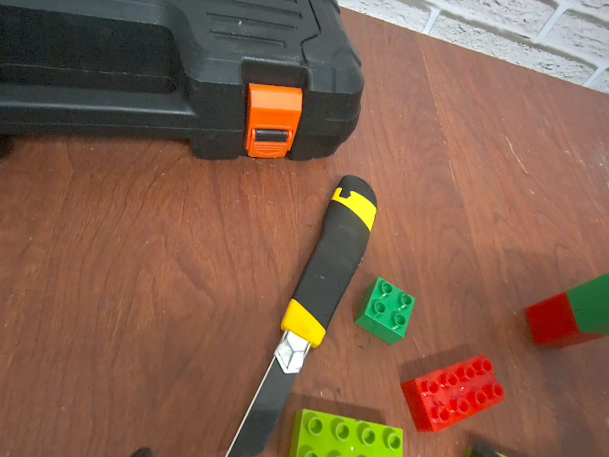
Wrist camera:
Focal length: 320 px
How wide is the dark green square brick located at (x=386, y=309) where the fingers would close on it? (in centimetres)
My estimate is 3.4 cm.
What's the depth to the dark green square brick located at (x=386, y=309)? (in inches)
Maybe 8.5 in.
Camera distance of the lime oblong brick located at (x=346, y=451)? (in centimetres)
It's about 17.7 cm away.
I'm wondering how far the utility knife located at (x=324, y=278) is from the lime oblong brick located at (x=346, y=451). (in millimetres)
Straight line: 101 mm.
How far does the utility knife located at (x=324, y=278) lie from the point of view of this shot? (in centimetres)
It's about 22.1 cm away.
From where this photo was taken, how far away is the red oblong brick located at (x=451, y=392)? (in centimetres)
Around 21.2 cm.
